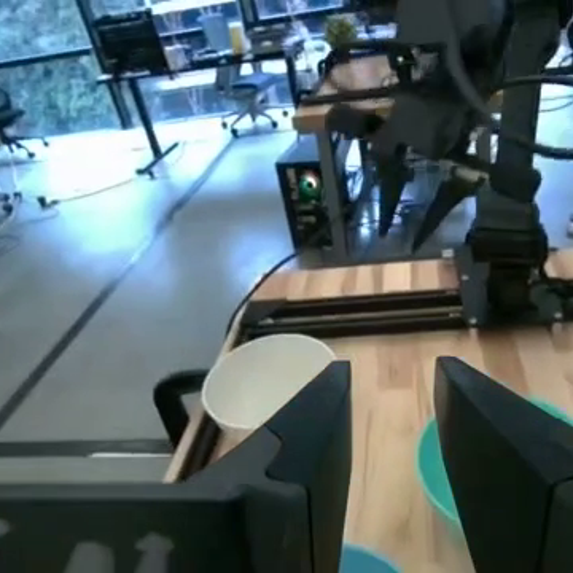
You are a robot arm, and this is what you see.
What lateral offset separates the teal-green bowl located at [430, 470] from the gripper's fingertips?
That's 6.6cm right.

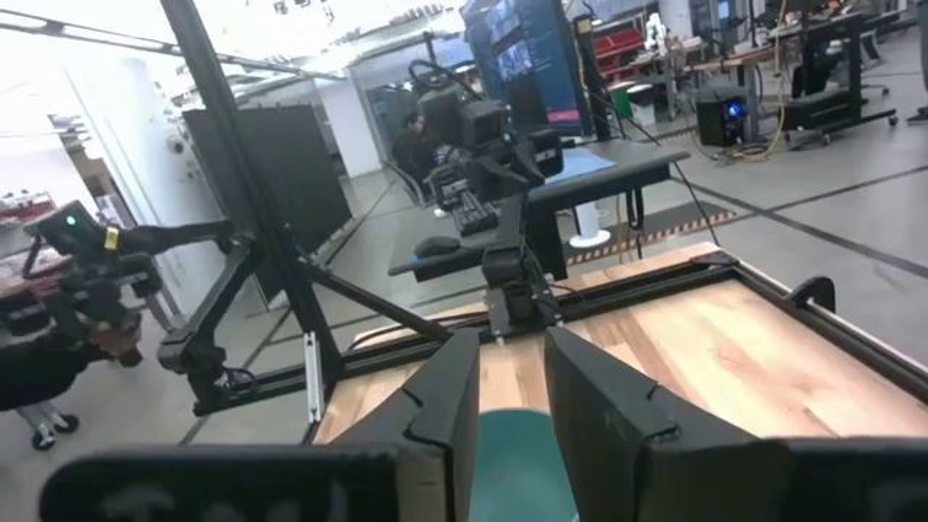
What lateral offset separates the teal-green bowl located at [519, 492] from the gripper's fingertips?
That's 3.2cm right.

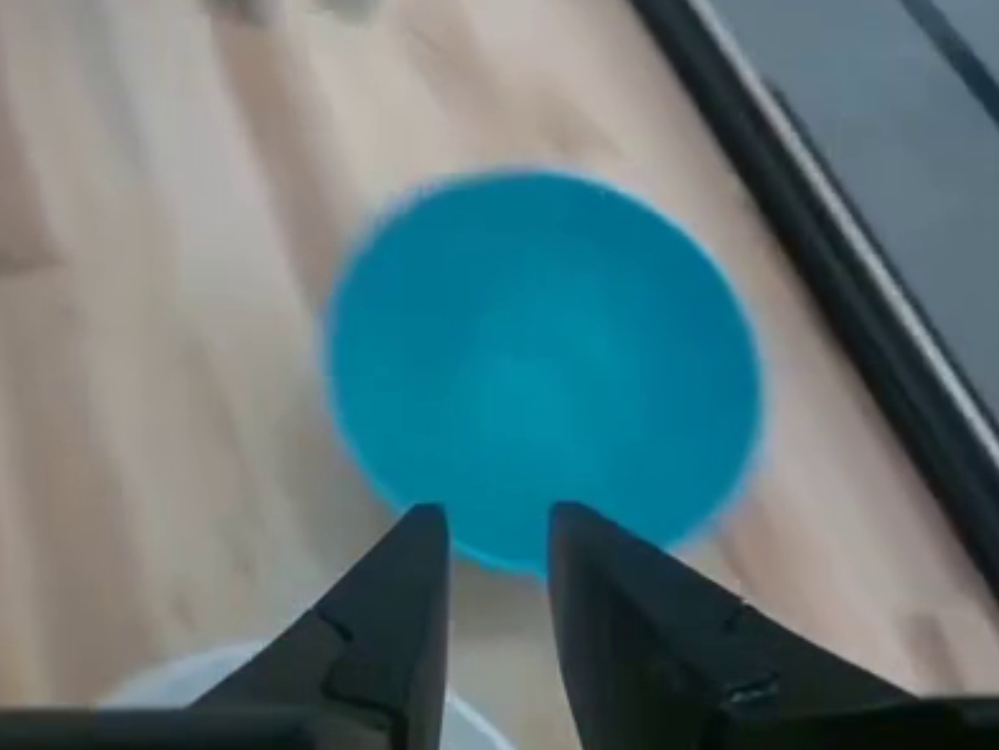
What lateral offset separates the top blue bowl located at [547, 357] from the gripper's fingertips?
That's 4.2cm right.

